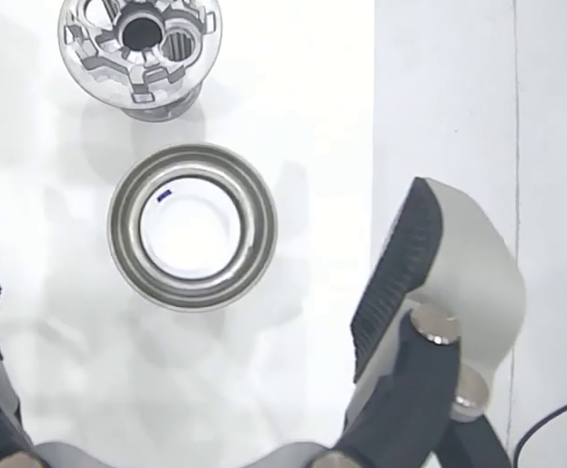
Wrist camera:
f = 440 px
| farthest of the metal hub at column 138, row 41 and the spot at pixel column 510, row 121 | the spot at pixel column 510, row 121 |
| the spot at pixel column 431, row 91 compared to the spot at pixel column 421, row 224, nearer | the spot at pixel column 421, row 224 |
| depth at the spot at pixel column 476, row 195 | 34.2 in |
| sensor-to-spot at pixel column 359, row 194 distance | 8.6 in |
| the spot at pixel column 137, row 382 distance from lens | 8.2 in |
| the spot at pixel column 378, row 330 z-depth | 3.8 in |
| true distance the metal hub at column 138, row 41 to the spot at pixel column 378, row 330 | 4.7 in |
